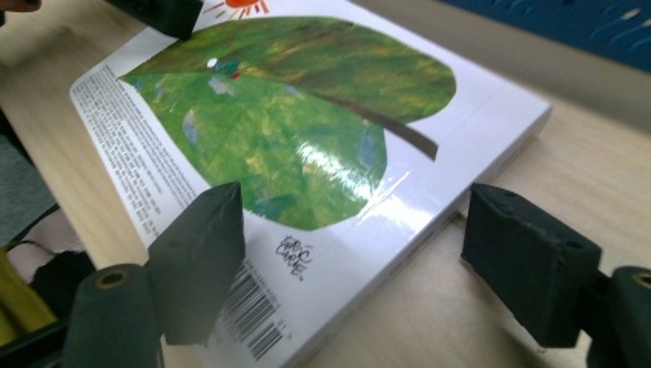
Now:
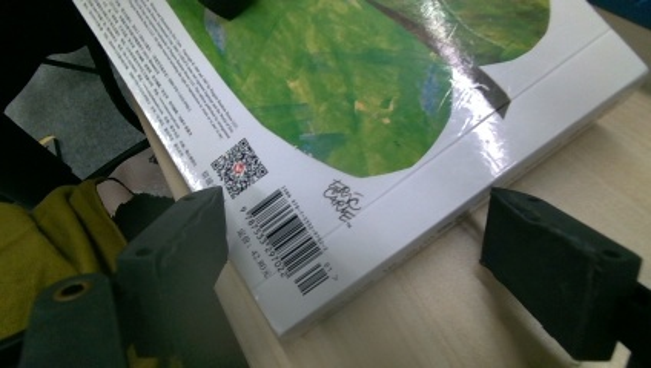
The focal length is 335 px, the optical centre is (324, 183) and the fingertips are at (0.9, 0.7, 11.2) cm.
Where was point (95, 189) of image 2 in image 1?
[6, 256]
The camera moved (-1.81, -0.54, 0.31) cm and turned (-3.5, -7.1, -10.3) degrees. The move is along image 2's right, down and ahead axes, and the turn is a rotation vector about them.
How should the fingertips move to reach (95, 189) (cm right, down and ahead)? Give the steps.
Same point in image 1: (6, 256)
Lens distortion: small
With the camera's turn undone = (6, 256) rotated by (3.5, 7.1, 10.3) degrees = (73, 181)
Shift in x = 73 − 95 = -22 px
Pixels from centre = 73 − 324 = -251 px
Depth = (focal length × move right − pixels from centre × move ahead) / shift = (335 × (-1.81) − (-251) × 0.31) / (-22) = (-606.35 − (-77.81)) / (-22) = -528.54 / (-22) = 24.0 cm
Right of the camera ≈ -16.6 cm
Down from the camera ≈ 0.4 cm
From the fingertips = (right, down, depth) − fingertips = (-16.6, 0.4, 24.0) − (0.9, 0.7, 11.2) = (-17.5, -0.3, 12.8) cm
Would closing now pinch that exact spot? no
